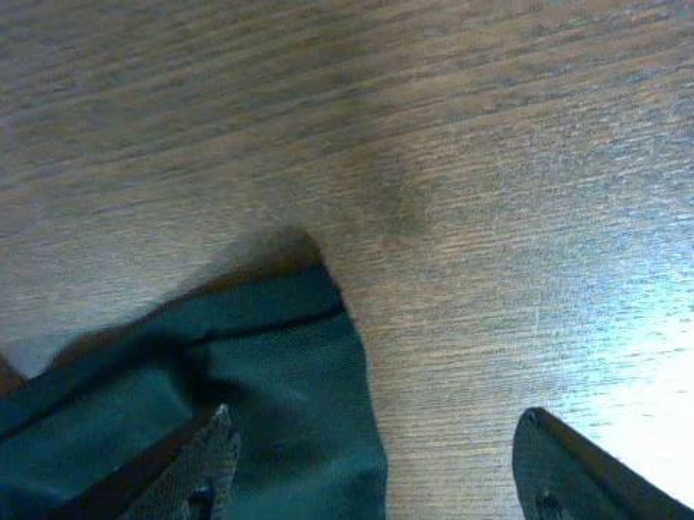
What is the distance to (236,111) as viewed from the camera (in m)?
0.14

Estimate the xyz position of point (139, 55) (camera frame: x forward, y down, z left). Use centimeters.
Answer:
(14.1, -6.0, 6.1)

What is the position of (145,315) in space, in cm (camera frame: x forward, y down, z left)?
(16.7, 1.9, 7.0)

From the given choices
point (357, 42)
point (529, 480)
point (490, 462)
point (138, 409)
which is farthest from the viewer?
point (138, 409)

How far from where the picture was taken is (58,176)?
6.28 inches

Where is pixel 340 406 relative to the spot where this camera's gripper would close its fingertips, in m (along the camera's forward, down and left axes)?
(0.061, 0.014, 0.007)

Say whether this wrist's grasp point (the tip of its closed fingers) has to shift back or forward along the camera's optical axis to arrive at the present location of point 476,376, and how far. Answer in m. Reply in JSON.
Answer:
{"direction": "forward", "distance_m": 0.048}

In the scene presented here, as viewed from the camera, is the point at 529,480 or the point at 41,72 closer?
the point at 529,480

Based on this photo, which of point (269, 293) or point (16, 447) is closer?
point (269, 293)

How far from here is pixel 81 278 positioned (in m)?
0.17

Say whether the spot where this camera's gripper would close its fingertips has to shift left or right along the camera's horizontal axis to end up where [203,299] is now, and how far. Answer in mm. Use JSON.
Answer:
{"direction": "left", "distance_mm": 53}

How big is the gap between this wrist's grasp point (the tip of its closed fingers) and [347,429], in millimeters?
67

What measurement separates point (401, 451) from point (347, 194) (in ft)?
0.29

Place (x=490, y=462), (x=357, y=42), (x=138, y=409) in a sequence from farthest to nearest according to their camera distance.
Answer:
(x=138, y=409) → (x=490, y=462) → (x=357, y=42)

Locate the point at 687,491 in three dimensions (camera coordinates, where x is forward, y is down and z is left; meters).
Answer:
(0.137, 0.071, -0.104)

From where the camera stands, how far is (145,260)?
16.0 centimetres

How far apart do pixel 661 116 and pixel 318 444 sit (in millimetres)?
142

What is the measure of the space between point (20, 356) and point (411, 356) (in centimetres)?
15.0

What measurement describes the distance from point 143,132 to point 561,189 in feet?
0.41

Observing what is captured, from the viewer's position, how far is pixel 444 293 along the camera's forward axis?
13.8 cm

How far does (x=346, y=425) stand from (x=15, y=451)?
5.17 inches

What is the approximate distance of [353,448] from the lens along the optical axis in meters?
0.16

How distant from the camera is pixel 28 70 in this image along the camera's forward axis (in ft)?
0.49

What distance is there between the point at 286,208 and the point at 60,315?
9.9 cm

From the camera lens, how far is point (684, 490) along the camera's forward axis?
0.449ft

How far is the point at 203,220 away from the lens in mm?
151

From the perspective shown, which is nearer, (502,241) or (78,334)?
(502,241)
